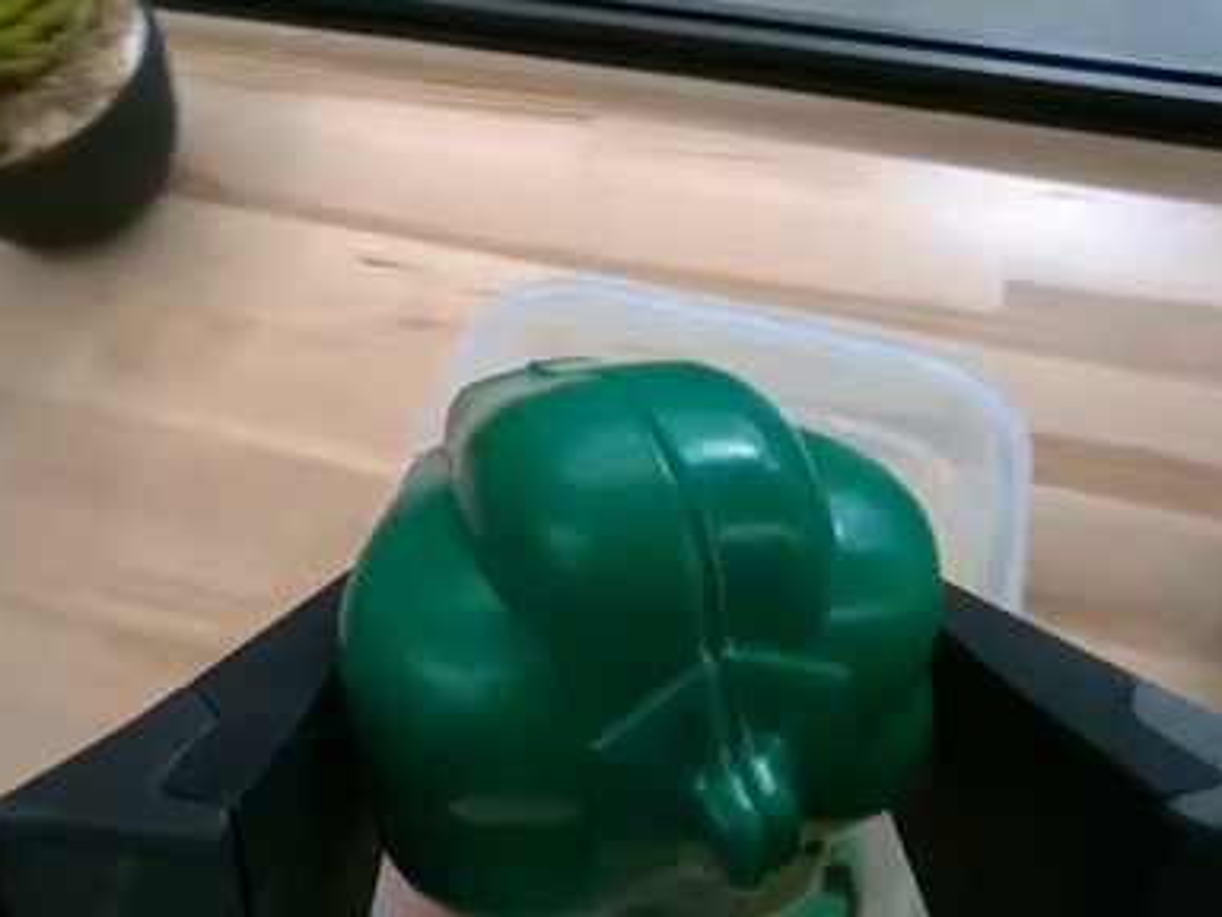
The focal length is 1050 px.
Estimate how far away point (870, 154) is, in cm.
36.2
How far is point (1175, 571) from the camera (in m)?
0.280
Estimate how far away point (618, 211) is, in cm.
36.2
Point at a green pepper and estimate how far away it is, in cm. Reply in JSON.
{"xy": [641, 628], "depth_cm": 6.7}
